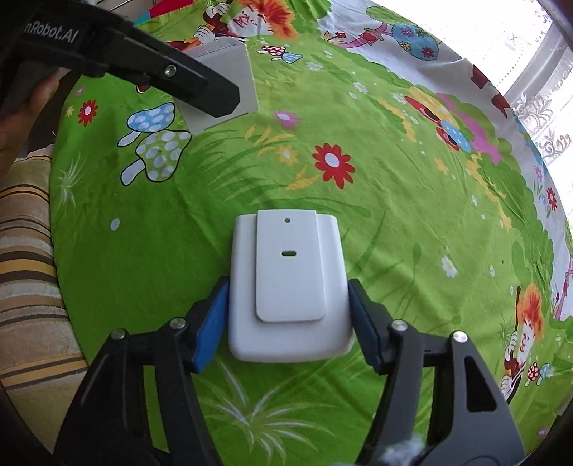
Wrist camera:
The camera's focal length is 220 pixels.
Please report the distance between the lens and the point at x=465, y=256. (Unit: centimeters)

14.7 centimeters

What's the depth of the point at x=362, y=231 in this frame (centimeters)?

14.4 centimeters

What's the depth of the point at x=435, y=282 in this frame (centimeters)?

13.5 centimeters

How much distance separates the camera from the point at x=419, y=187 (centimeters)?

16.5 centimeters

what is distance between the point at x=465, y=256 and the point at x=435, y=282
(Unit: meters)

0.049 meters

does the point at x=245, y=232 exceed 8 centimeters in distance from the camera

yes

